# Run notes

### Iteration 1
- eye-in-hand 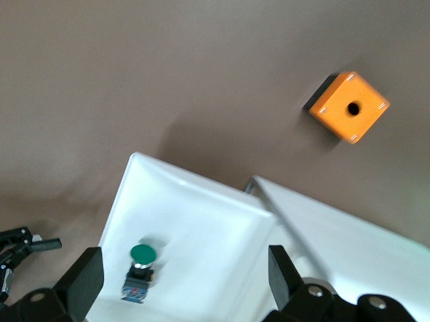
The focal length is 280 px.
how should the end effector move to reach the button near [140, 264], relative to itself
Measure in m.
0.075 m left; 0.127 m down; 0.214 m forward

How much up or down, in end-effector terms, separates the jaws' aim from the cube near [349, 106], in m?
0.092 m up

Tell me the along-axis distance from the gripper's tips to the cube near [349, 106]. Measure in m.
0.257 m


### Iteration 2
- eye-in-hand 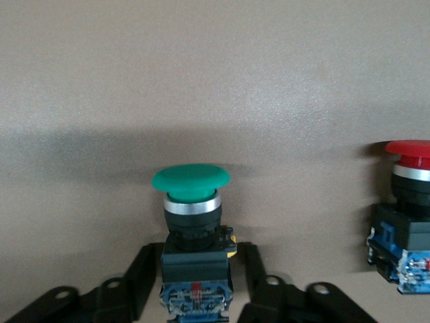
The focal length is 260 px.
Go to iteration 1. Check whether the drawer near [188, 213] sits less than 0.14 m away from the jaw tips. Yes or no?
no

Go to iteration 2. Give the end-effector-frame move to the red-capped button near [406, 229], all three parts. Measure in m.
0.107 m right; 0.029 m up; 0.031 m back

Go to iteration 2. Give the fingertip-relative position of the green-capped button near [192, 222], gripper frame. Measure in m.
0.002 m left; 0.035 m up; 0.034 m back

